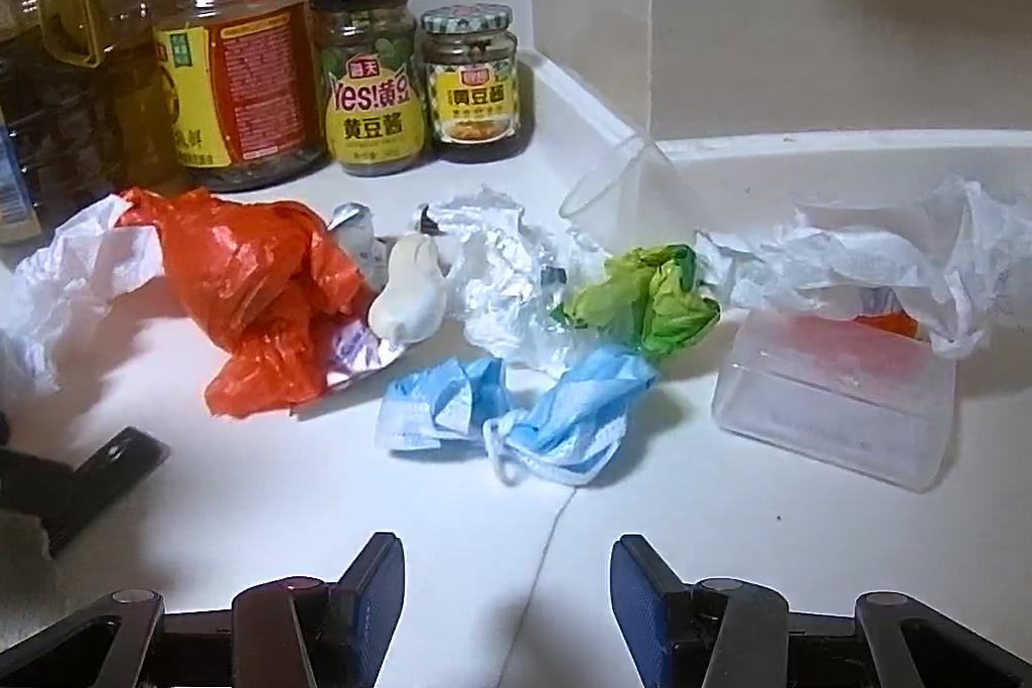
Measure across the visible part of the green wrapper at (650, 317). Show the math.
Real size ≈ 4.3 cm
Edge pixels: (605, 262), (678, 352)
Size in pixels = √((678 − 605)² + (352 − 262)²) = 116 px
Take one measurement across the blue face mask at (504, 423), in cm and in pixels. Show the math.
Real size ≈ 8.6 cm
Edge pixels: (377, 437), (628, 411)
Size in pixels = √((628 − 377)² + (437 − 411)²) = 252 px
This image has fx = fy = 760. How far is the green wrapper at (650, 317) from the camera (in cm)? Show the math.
Depth = focal length × real size ÷ size in pixels = 760 × 4.3 ÷ 116 = 28.2 cm
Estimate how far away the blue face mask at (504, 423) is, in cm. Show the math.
Depth = focal length × real size ÷ size in pixels = 760 × 8.6 ÷ 252 = 25.9 cm
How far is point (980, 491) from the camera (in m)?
0.232
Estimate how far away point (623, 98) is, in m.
0.367
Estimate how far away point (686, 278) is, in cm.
25.8
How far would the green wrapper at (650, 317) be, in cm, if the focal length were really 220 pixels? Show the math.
Depth = focal length × real size ÷ size in pixels = 220 × 4.3 ÷ 116 = 8.2 cm
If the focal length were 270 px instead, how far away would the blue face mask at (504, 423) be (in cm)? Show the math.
Depth = focal length × real size ÷ size in pixels = 270 × 8.6 ÷ 252 = 9.2 cm
